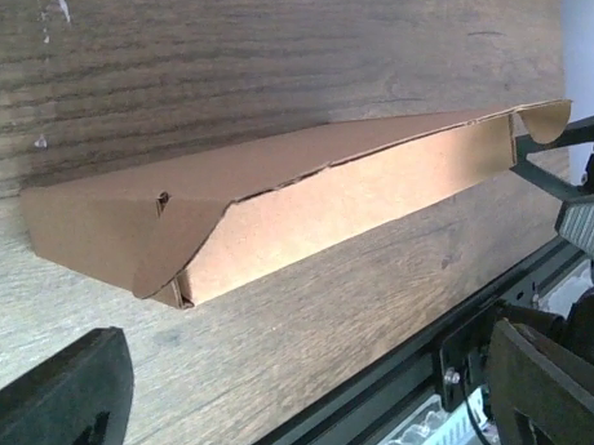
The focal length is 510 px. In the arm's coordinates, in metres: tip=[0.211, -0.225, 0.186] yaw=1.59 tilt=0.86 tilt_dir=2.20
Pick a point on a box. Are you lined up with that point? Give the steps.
Box: pixel (182, 230)
Spot straight below the gripper: (172, 304)
Offset right in the picture ~ -0.008 m
Offset up in the picture ~ 0.022 m
Picture right, in the arm's axes = (cos(yaw), sin(yaw)) = (cos(1.59), sin(1.59)) = (-0.019, 1.000)
Picture up, in the arm's axes = (-sin(yaw), cos(yaw)) = (-1.000, -0.019)
Move = offset right * picture right + offset up * picture up = -0.008 * (-0.019, 1.000) + 0.022 * (-1.000, -0.019) = (-0.022, -0.008) m
Target = tip + move = (0.211, -0.225) + (-0.022, -0.008) = (0.189, -0.233) m
Length of the move = sqrt((-0.022)**2 + (-0.008)**2) = 0.023 m
Lined up (within 0.02 m)? 0.023 >= 0.02, so no
